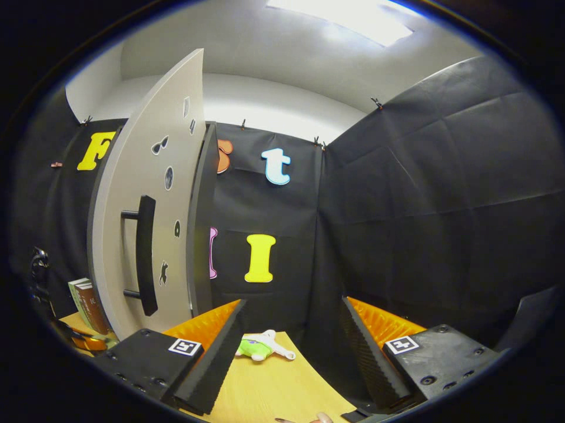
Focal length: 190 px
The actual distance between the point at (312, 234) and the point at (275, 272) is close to 363 mm.
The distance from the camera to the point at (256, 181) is 1091 mm.
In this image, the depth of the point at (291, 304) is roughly 1041 mm.
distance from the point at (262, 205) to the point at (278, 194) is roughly 133 mm
